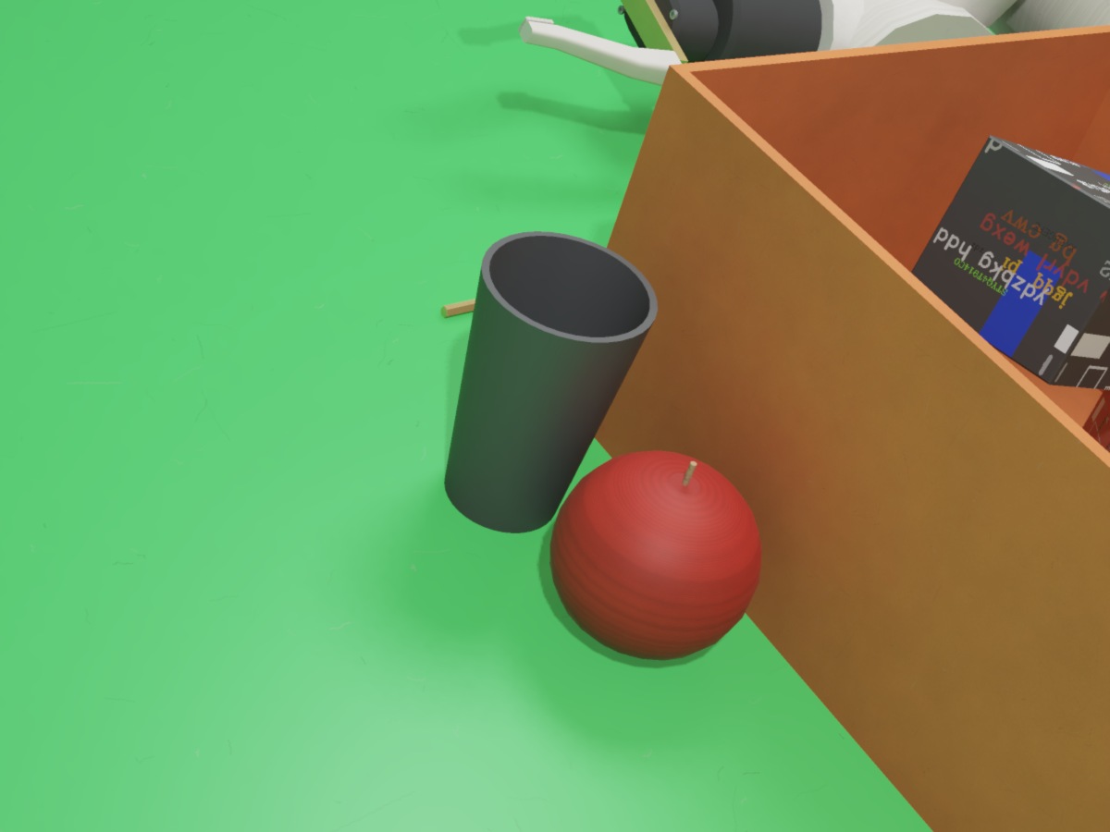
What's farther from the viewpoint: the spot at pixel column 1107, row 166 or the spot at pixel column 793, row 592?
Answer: the spot at pixel column 1107, row 166
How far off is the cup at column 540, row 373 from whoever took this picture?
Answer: 0.662 m
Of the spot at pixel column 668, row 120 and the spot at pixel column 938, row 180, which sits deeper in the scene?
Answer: the spot at pixel column 938, row 180
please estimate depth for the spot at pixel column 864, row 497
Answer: 0.657 m
